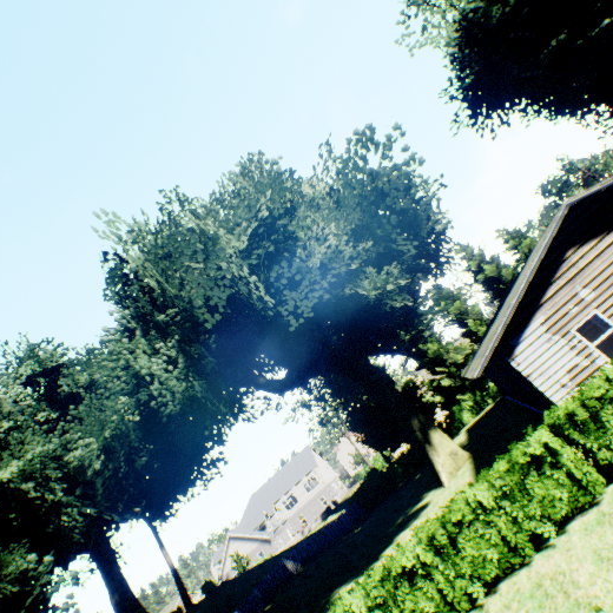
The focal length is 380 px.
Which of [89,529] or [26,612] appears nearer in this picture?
[26,612]

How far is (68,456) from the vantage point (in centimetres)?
2910

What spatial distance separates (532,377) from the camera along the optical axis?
1323cm

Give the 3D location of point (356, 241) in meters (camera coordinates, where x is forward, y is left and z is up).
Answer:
(20.72, -2.67, 3.53)

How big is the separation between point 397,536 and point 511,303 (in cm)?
1352

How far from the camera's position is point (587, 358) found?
41.9 feet

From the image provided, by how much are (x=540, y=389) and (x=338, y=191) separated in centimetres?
1490

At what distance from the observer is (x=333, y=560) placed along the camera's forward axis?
24.5 meters

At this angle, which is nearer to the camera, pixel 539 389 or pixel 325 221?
pixel 539 389

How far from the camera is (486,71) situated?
2082cm

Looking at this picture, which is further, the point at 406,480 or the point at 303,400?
the point at 303,400

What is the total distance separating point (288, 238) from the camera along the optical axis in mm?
17219

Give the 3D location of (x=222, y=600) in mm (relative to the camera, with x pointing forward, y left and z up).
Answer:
(30170, 7039, -24401)

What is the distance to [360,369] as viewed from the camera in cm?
2129

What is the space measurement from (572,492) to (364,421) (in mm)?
36902

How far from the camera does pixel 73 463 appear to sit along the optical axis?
31203mm

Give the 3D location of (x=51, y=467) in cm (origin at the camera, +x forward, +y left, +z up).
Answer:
(2368, 1669, -1050)

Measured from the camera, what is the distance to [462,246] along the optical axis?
42.3 m

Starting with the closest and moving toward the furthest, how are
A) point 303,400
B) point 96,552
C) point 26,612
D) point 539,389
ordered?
point 539,389 → point 26,612 → point 96,552 → point 303,400

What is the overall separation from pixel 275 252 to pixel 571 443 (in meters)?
13.2

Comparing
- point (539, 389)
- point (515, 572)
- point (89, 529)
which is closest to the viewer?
point (515, 572)

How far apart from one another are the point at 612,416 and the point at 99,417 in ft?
99.2

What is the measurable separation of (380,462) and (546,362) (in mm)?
56844
